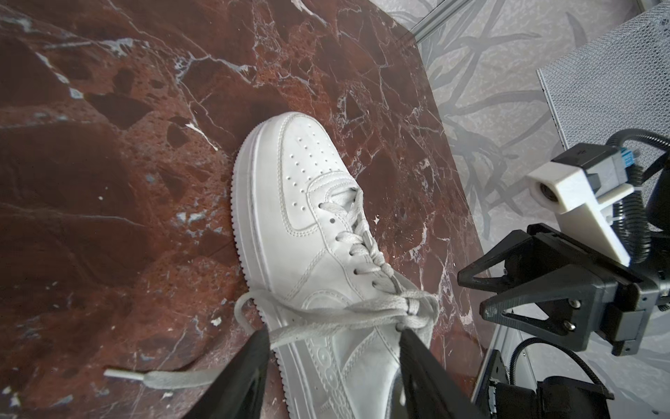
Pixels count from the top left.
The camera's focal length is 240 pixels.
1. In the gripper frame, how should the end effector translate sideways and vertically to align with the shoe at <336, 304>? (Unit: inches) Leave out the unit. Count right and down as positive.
[0.1, 1.2]
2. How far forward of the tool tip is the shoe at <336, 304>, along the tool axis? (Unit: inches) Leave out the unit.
1.8
